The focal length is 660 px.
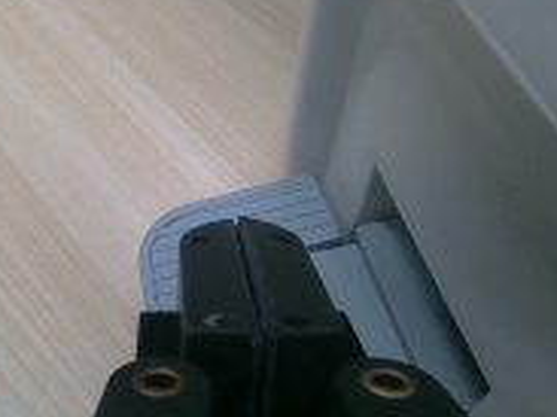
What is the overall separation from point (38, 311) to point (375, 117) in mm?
71

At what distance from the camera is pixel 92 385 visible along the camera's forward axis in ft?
0.372

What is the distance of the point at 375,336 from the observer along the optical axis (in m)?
0.096

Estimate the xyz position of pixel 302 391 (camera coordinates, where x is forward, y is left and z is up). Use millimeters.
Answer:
(71, -2, -19)

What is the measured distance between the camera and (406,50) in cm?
8.9

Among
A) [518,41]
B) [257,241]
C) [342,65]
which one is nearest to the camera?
[518,41]

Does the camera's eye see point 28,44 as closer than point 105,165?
No

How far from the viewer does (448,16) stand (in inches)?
2.84

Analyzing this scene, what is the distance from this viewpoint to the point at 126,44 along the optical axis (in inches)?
6.89

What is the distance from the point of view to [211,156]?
0.154m

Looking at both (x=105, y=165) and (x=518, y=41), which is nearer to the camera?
(x=518, y=41)

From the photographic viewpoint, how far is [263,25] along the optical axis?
188mm

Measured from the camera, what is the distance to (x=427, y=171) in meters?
0.090

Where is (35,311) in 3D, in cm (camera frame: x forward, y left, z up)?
(12.1, 4.7, -2.0)

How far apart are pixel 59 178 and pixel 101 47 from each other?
48 millimetres

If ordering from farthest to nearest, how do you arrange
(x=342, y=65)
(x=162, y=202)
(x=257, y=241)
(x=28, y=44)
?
(x=28, y=44), (x=162, y=202), (x=342, y=65), (x=257, y=241)

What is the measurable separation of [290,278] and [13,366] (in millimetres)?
61

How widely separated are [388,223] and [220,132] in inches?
2.52

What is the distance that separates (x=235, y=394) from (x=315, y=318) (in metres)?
0.012

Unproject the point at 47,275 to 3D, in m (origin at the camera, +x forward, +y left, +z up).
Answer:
(0.126, 0.046, -0.013)

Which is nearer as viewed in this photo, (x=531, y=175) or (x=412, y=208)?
(x=531, y=175)

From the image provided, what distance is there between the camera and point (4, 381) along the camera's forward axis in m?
0.111
